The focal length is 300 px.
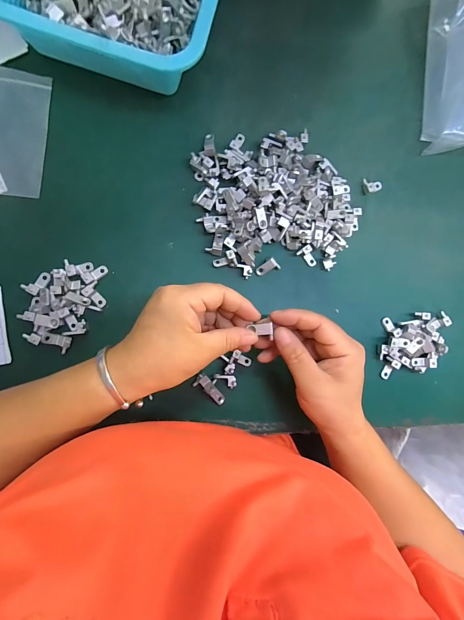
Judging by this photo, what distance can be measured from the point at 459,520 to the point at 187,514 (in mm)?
494

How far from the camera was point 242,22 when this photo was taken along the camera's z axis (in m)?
0.320

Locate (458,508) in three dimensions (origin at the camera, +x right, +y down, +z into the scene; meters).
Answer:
(0.345, 0.302, 0.456)

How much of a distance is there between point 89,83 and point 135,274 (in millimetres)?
199

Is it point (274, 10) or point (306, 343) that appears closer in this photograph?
point (306, 343)

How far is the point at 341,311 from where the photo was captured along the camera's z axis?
335 mm

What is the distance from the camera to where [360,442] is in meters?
0.255

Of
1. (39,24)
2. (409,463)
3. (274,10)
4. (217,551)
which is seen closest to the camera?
(217,551)

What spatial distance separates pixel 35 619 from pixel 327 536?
14.5 centimetres

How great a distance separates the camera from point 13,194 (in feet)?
0.968

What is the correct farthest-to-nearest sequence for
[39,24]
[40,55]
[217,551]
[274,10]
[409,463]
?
[409,463], [274,10], [40,55], [39,24], [217,551]

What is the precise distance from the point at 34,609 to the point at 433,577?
252 millimetres

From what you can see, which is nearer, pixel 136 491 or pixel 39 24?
pixel 136 491

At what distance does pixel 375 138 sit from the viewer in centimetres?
35.2

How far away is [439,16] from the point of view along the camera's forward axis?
34.6 centimetres

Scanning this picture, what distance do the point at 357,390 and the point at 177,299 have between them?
0.538 feet

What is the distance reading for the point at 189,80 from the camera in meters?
0.314

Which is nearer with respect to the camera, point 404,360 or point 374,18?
point 404,360

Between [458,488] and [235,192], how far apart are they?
59.4 centimetres

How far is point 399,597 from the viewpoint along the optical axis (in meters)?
0.157

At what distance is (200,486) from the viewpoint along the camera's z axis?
0.589 ft

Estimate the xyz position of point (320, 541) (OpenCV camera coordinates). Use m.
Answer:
(0.051, 0.133, 0.172)

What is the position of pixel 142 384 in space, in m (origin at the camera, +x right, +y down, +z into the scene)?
(-0.063, 0.053, 0.211)
